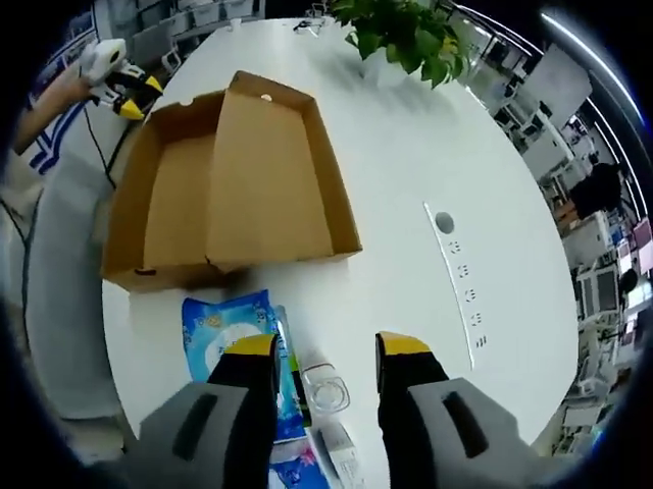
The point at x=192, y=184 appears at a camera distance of 28.7 cm.
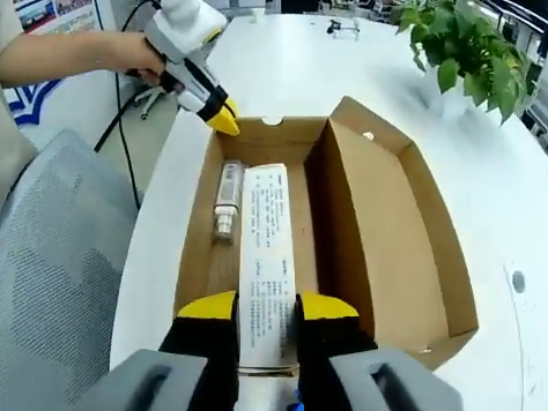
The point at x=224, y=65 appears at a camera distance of 63.7 cm.
